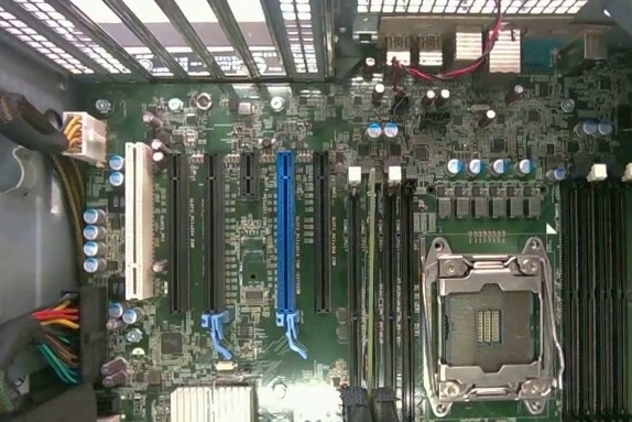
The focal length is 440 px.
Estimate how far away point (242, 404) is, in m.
0.243
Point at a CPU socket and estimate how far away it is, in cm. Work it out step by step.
Pixel: (491, 339)
Endpoints: (490, 254), (493, 399)
Span in the image = √((493 - 490)² + (399 - 254)²) = 145 px
Real span ≈ 8.3 cm
Distance = focal length · real span / span in the image = 440 · 8.3 / 145 = 25.2 cm
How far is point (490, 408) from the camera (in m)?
0.253
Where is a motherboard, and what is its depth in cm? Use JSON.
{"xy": [302, 240], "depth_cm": 25.2}
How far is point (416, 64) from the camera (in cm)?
24.3
